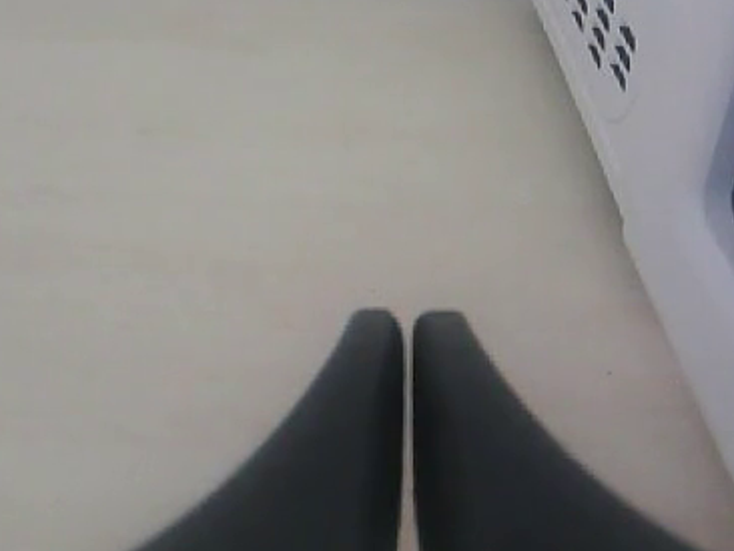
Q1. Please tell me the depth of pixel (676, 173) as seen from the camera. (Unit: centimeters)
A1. 39.2 cm

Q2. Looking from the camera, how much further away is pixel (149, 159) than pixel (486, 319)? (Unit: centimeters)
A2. 8.3 cm

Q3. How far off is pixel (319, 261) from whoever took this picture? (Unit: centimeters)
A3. 43.7 cm

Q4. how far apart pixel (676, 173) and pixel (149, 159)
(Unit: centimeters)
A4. 25.5 cm

